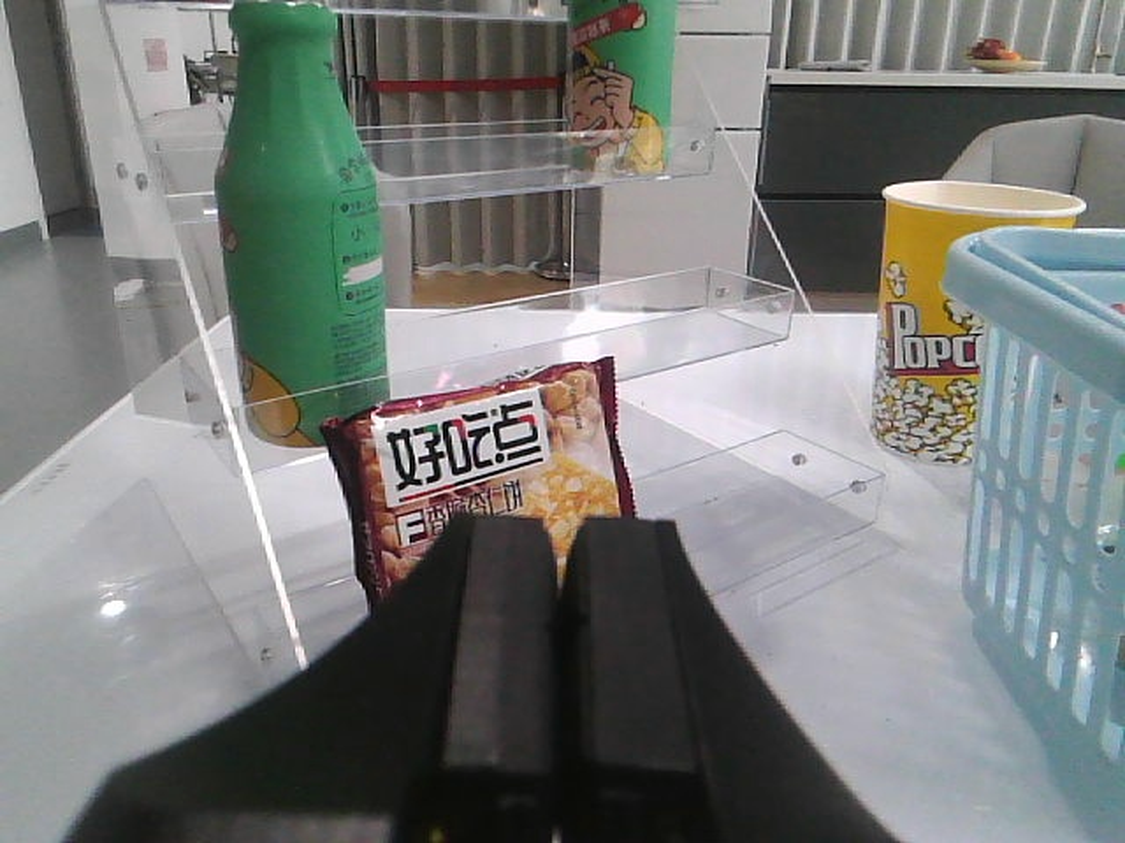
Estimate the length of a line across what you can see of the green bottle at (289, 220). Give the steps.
Physical span ≈ 6.3 cm
Opposite edges: (219, 229), (376, 211)
Apparent span = sqrt((376 - 219)^2 + (229 - 211)^2) = 158 px
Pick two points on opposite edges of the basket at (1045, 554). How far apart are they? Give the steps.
Physical span ≈ 21.9 cm
Opposite edges: (1034, 229), (1034, 722)
Apparent span = 722 - 229 = 493 px
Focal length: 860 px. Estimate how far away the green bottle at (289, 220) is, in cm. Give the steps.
Depth = focal length * physical span / apparent span = 860 * 6.3 / 158 = 34.3 cm
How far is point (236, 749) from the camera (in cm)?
6.4
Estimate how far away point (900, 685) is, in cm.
38.9
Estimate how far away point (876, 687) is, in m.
0.389
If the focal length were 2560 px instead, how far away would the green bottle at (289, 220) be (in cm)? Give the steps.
Depth = focal length * physical span / apparent span = 2560 * 6.3 / 158 = 102.1 cm
